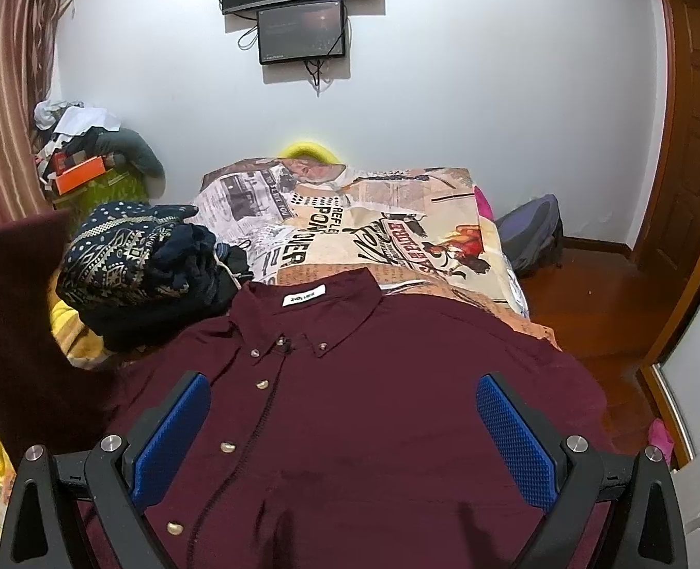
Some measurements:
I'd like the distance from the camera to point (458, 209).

Point (458, 209) sits 74.9 centimetres from the camera.

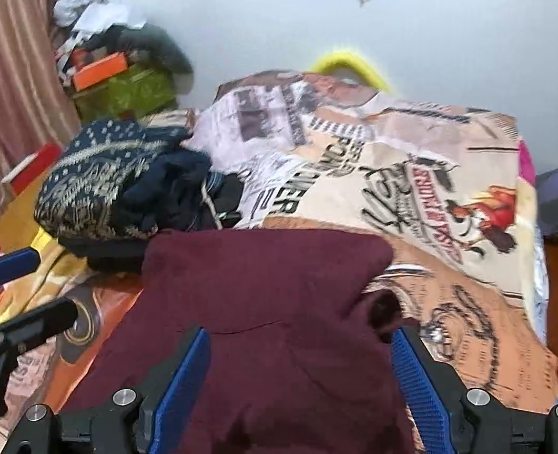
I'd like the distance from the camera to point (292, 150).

Point (292, 150) sits 63.4 centimetres from the camera.

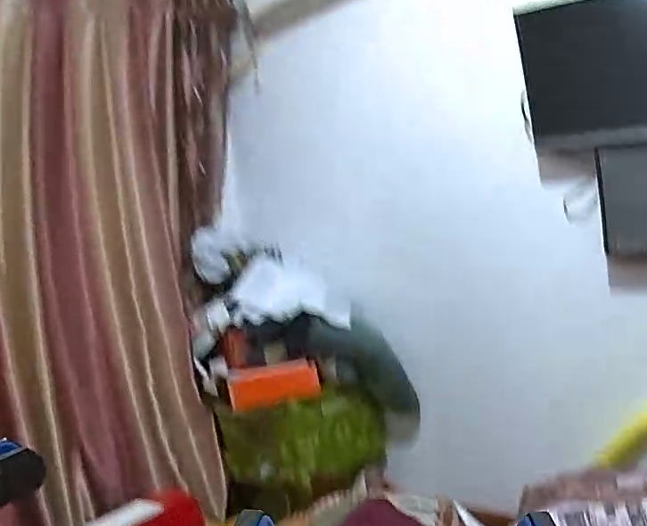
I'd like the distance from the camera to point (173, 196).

Point (173, 196) sits 206.9 centimetres from the camera.

